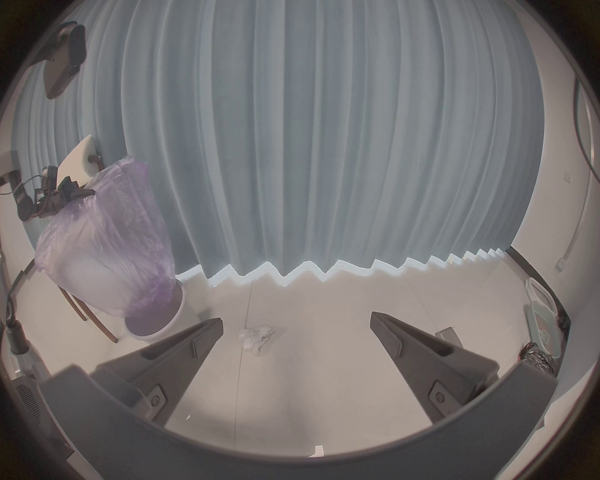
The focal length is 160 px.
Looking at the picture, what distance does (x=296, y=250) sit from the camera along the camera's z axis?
0.74 meters

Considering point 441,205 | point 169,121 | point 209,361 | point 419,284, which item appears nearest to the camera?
point 169,121

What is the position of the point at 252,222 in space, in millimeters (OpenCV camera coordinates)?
(-200, -78, 661)

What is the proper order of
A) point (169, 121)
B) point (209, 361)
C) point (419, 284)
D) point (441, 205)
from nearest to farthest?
point (169, 121) → point (209, 361) → point (441, 205) → point (419, 284)

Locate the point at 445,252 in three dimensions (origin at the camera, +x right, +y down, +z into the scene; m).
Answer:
(0.858, 0.071, 0.758)

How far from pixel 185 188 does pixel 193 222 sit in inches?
5.44

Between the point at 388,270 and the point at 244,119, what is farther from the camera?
the point at 388,270

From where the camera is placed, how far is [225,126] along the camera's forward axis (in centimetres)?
41.3

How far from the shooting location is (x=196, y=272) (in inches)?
31.28

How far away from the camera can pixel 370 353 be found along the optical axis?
1.564 ft

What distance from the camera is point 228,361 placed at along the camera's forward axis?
454 millimetres

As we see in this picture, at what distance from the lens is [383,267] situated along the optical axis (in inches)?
32.39

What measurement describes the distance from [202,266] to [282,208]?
469 millimetres

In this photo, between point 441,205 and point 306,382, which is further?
point 441,205

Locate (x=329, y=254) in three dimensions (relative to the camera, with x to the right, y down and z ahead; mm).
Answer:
(132, 63, 720)

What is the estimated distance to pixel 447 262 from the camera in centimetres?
81.9

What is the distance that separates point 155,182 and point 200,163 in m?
0.22

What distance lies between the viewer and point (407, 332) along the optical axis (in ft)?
0.20

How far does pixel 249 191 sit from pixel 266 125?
246 mm

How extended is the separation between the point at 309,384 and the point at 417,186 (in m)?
0.82

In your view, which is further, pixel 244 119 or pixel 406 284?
pixel 406 284

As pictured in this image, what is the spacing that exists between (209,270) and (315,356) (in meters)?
0.60

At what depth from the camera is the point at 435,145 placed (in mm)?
447
